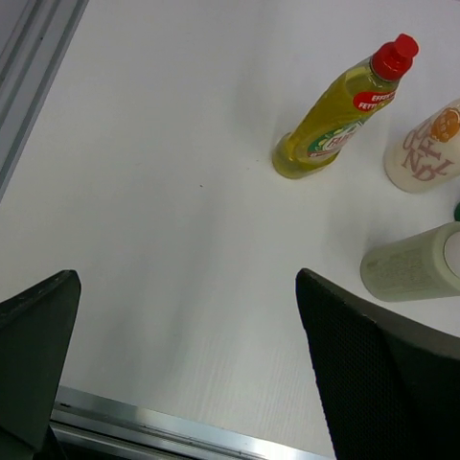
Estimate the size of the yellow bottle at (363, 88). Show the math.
Real size ≈ 19.9 cm
Edges: (281, 173), (413, 39)
Size in pixels = √((413 − 281)² + (173 − 39)²) = 188 px
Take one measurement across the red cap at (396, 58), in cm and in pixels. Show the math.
Real size ≈ 2.8 cm
Edges: (383, 45), (407, 69)
Size in pixels = √((407 − 383)² + (69 − 45)²) = 34 px
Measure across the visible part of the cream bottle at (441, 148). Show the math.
Real size ≈ 7.1 cm
Edges: (427, 120), (455, 175)
Size in pixels = √((455 − 427)² + (175 − 120)²) = 62 px
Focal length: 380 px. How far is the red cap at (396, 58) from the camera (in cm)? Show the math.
Depth = focal length × real size / size in pixels = 380 × 2.8 / 34 = 31.3 cm
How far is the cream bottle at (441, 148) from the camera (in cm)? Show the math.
Depth = focal length × real size / size in pixels = 380 × 7.1 / 62 = 43.5 cm
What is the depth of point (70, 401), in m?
0.38
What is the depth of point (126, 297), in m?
0.41
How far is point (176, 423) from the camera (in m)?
0.39
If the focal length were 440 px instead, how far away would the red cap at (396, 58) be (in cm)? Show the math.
Depth = focal length × real size / size in pixels = 440 × 2.8 / 34 = 36.2 cm
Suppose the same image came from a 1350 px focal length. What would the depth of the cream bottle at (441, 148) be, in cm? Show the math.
Depth = focal length × real size / size in pixels = 1350 × 7.1 / 62 = 154.6 cm
